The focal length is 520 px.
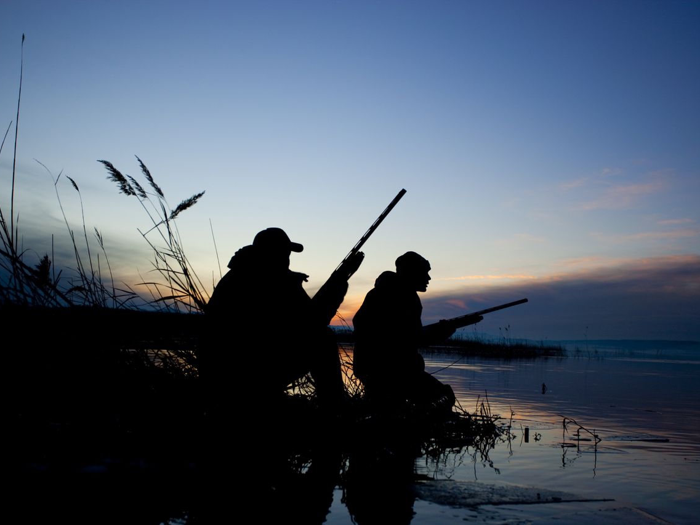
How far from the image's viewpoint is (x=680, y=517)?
9.63ft

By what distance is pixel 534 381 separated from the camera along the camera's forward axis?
1512 centimetres

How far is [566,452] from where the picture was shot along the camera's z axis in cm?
513

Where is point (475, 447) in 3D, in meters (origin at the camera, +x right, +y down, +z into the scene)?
(1.30, 1.92, 5.37)

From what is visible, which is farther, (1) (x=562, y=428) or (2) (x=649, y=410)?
(2) (x=649, y=410)

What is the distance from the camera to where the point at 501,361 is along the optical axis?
88.3 feet

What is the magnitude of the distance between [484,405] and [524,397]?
241 cm

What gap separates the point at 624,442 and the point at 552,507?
3.69 metres

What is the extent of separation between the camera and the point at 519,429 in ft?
21.6

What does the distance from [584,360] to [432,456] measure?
32561mm

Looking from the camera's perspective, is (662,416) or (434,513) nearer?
(434,513)

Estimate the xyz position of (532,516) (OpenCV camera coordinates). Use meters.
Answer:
(0.94, 1.31, 2.68)

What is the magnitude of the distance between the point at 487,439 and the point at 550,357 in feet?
109

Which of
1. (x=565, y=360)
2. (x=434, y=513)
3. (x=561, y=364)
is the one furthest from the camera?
(x=565, y=360)

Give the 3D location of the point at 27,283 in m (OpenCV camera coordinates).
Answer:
(-2.53, 0.17, 4.21)

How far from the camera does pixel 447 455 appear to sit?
4.83 m

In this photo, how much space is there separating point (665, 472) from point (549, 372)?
16269 mm

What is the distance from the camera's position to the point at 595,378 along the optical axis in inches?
684

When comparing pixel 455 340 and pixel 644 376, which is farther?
pixel 455 340

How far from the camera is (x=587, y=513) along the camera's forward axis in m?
2.76

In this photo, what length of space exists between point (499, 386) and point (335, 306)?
9523 mm

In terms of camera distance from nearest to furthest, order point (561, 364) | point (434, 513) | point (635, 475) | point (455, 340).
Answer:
point (434, 513) → point (635, 475) → point (561, 364) → point (455, 340)

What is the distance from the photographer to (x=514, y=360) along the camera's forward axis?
91.4ft
